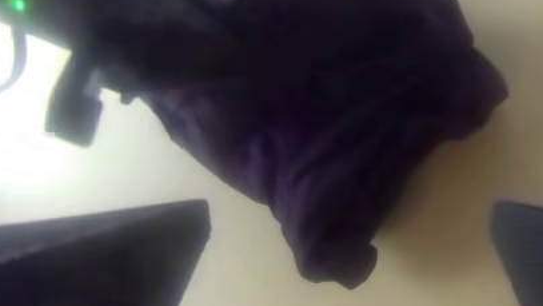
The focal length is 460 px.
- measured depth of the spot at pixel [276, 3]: 23.8 cm.
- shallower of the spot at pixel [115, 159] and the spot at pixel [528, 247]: The spot at pixel [528, 247].
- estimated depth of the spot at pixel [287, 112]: 26.5 cm.
